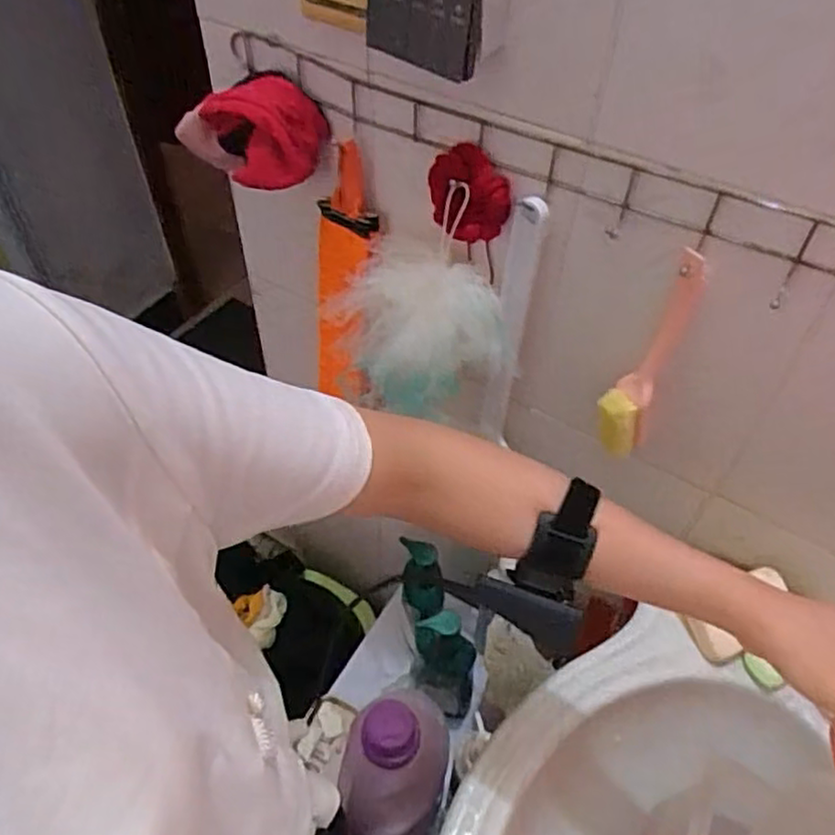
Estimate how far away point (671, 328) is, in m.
0.543
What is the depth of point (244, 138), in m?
0.587
